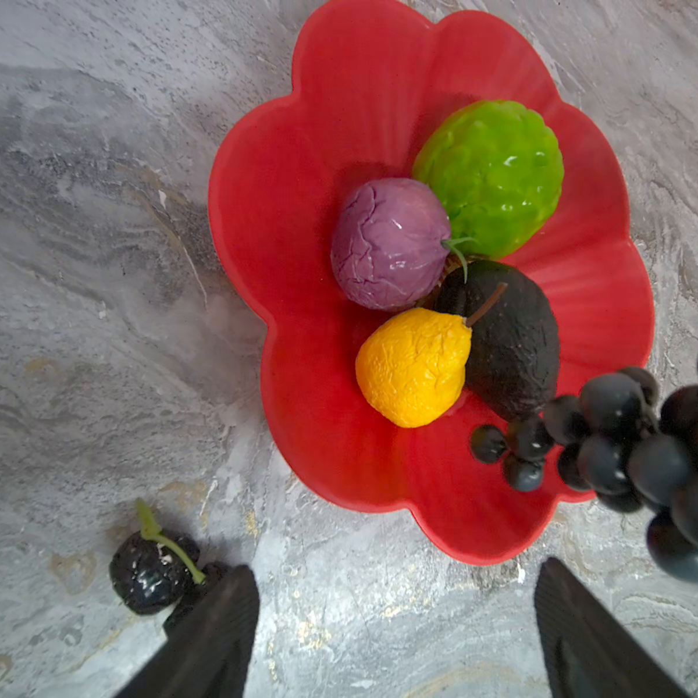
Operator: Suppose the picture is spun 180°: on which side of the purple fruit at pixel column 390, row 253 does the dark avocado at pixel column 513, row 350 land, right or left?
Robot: Left.
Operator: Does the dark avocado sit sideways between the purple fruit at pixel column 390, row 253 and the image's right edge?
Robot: Yes.
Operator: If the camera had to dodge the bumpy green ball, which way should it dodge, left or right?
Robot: Left.
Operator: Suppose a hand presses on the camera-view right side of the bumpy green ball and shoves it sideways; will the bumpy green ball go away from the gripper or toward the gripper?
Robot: Toward the gripper.
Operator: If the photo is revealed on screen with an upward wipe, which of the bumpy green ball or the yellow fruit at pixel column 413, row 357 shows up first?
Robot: The yellow fruit.
